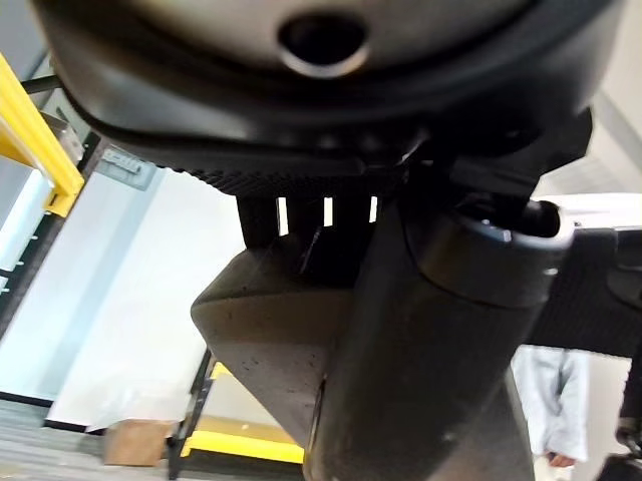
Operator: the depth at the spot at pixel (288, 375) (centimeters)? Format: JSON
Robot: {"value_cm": 11.1}
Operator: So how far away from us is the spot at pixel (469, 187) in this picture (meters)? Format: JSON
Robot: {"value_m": 0.062}
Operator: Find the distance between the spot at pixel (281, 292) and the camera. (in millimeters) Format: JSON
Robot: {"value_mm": 97}
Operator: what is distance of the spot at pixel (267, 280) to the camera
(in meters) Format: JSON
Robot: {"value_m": 0.103}
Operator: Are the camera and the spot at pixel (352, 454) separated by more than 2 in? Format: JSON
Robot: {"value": true}
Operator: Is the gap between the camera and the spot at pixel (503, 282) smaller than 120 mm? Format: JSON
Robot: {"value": true}
